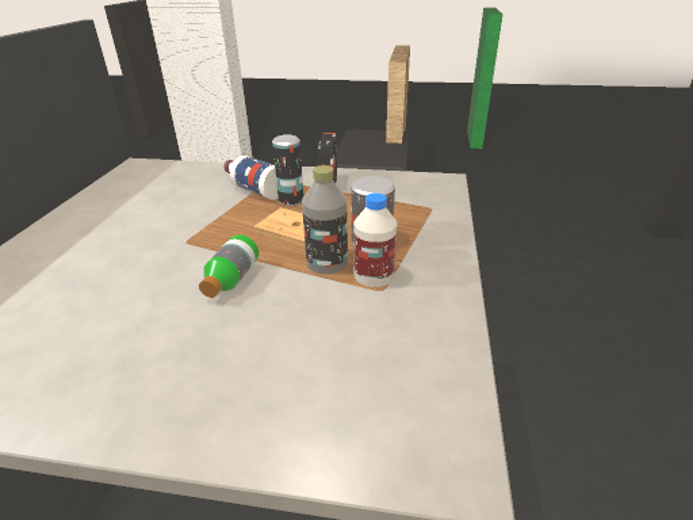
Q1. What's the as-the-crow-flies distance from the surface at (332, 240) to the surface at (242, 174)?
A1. ~35.2cm

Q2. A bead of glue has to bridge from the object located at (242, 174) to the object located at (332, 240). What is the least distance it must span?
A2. ~22.0cm

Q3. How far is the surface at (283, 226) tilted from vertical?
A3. ~88°

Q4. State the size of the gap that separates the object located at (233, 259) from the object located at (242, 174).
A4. ~21.0cm

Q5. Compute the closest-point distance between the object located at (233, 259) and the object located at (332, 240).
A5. ~7.6cm

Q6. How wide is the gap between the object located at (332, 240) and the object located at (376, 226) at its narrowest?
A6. ~1.9cm

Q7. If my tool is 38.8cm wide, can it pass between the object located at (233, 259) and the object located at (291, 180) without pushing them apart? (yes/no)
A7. No

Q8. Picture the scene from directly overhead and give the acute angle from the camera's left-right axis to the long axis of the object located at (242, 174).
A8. ~40°

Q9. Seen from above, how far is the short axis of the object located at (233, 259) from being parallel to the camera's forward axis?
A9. ~74°

